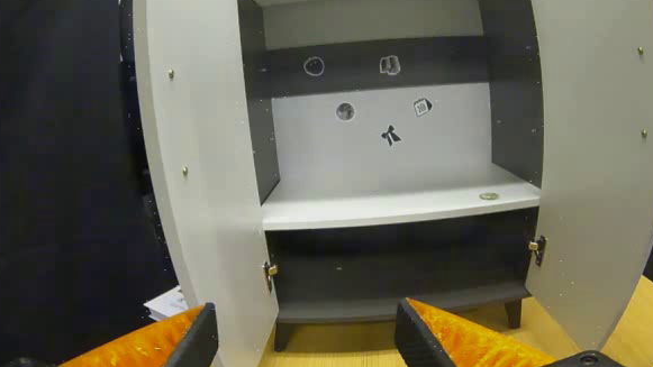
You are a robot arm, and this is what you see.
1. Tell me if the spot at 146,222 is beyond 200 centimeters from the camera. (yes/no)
no
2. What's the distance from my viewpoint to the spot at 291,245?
~79.0 centimeters
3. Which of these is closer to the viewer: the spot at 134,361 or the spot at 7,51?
the spot at 134,361
